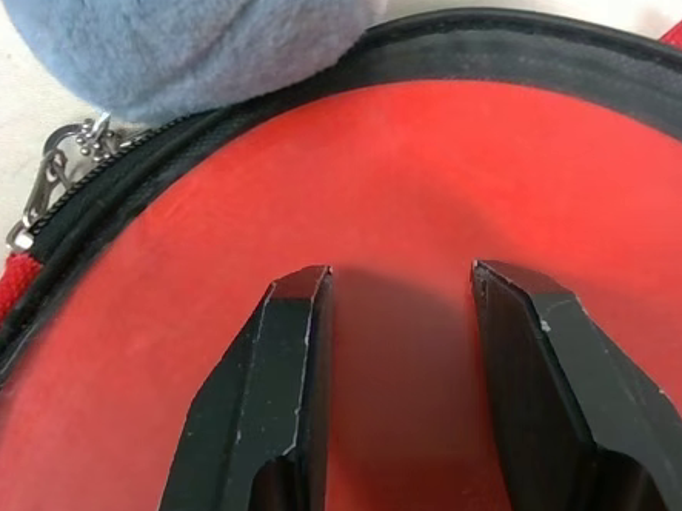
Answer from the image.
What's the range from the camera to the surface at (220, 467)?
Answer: I'd estimate 0.062 metres.
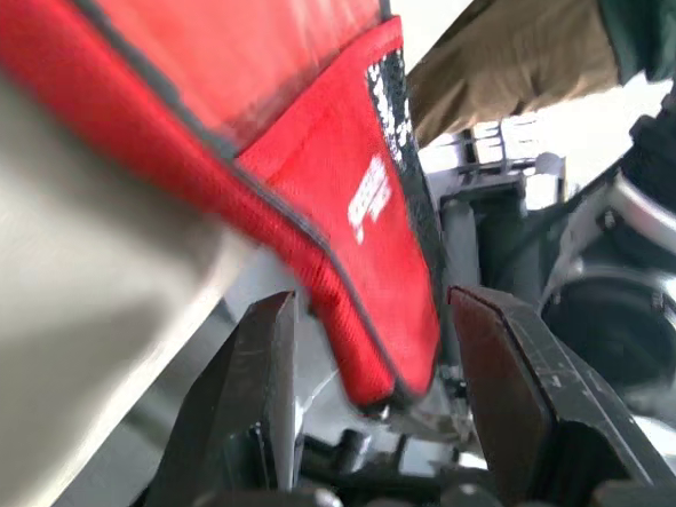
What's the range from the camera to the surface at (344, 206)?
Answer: I'd estimate 0.123 metres.
